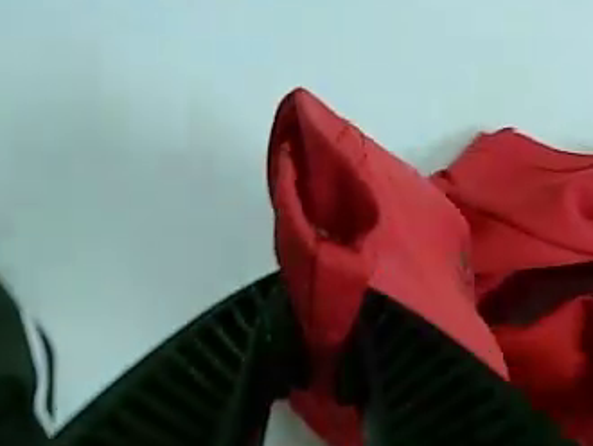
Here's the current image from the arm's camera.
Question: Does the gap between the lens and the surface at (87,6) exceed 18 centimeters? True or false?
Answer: True.

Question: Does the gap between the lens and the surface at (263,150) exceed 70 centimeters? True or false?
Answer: False.

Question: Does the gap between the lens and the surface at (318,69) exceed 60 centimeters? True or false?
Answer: False.

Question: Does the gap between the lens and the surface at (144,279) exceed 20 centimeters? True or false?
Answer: True.

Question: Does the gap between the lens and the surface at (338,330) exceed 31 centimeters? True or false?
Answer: False.

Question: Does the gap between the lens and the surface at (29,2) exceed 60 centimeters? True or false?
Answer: False.

